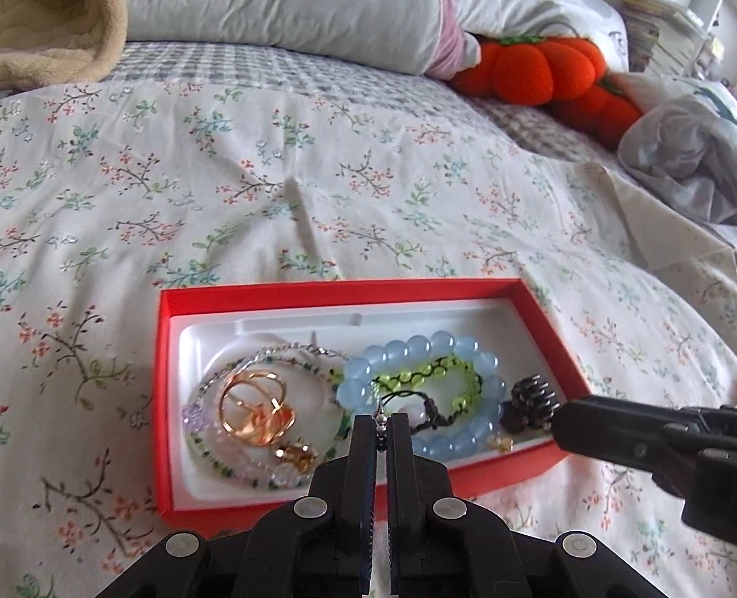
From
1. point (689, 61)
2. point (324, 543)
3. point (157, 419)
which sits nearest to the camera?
point (324, 543)

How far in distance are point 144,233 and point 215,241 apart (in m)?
0.055

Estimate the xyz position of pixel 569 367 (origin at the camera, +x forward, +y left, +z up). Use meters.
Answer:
(0.173, -0.094, -0.032)

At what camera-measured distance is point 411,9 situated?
54.0 centimetres

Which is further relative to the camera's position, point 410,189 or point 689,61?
point 689,61

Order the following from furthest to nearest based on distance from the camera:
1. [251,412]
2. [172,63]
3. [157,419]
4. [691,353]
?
[172,63], [691,353], [251,412], [157,419]

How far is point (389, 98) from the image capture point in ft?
1.573

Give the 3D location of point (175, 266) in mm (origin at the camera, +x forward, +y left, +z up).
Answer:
(228, 117, 20)

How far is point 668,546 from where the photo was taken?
0.166 metres

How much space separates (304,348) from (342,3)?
0.599 metres

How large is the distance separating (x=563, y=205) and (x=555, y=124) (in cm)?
34.5

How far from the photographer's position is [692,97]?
0.510 meters

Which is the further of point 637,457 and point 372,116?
point 372,116

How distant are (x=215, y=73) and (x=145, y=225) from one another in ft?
0.769

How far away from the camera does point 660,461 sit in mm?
89

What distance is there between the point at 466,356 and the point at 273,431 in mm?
89

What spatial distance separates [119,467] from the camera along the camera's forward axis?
14.3 cm

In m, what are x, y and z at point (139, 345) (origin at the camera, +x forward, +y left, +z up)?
(0.188, 0.119, -0.023)

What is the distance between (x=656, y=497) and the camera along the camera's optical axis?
0.191 meters

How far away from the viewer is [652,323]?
322 mm

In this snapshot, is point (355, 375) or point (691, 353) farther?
point (691, 353)

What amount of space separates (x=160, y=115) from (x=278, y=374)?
1.005 feet

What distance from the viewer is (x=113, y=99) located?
1.010 ft
